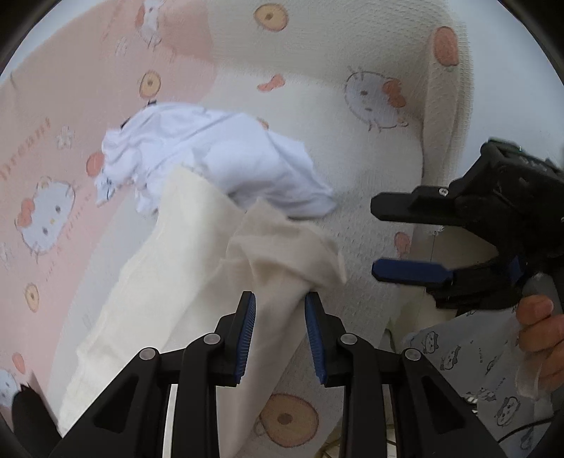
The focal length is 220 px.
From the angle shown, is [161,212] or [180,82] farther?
[180,82]

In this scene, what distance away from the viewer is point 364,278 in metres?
0.183

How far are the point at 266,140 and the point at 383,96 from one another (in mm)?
202

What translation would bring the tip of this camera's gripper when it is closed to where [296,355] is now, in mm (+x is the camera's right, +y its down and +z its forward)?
(13, 63, 32)

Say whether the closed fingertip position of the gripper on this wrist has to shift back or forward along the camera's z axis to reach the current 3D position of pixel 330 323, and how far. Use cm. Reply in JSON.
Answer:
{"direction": "back", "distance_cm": 3.7}

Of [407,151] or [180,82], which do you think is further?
[180,82]

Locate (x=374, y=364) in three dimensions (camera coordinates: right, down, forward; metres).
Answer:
(0.034, 0.045, 0.062)

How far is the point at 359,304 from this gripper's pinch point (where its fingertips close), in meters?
0.086

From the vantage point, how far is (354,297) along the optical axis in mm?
178

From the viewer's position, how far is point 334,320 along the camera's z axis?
0.095 m

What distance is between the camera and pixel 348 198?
8.39 inches

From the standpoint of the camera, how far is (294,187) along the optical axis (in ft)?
0.683

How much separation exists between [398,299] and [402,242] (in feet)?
0.186

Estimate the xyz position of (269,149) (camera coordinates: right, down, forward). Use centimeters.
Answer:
(-1.2, -9.3, 21.4)

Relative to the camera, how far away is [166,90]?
0.331 metres

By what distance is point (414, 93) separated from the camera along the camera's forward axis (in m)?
0.215

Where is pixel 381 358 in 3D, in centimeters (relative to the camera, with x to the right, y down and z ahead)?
(4.0, 4.8, 7.0)

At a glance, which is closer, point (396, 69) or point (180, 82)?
point (396, 69)

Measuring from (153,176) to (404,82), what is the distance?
1.183ft

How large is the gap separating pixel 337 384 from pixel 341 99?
1.123 ft

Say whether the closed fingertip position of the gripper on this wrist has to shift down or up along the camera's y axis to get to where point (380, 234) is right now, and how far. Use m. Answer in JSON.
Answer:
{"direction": "up", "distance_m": 0.039}

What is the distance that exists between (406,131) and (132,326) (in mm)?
428

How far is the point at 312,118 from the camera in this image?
26.2 centimetres

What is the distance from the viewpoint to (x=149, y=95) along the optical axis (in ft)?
1.072

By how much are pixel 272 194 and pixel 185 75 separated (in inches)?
14.51
